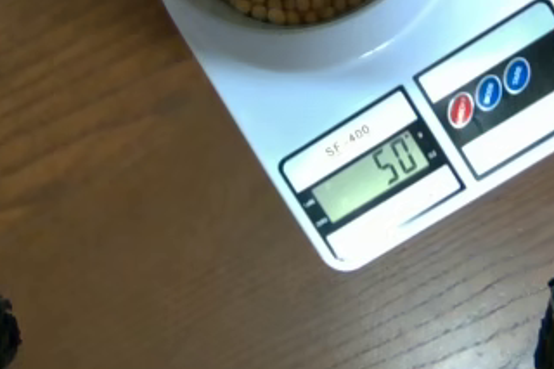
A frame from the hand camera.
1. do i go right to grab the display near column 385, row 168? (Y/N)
Y
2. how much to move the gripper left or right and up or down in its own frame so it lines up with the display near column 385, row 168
right by 4.9 centimetres, then down by 5.8 centimetres
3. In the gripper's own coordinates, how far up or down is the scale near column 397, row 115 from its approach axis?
down by 3.5 centimetres
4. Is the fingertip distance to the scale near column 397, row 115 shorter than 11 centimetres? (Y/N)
N
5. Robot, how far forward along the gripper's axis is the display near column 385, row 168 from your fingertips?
15.1 centimetres
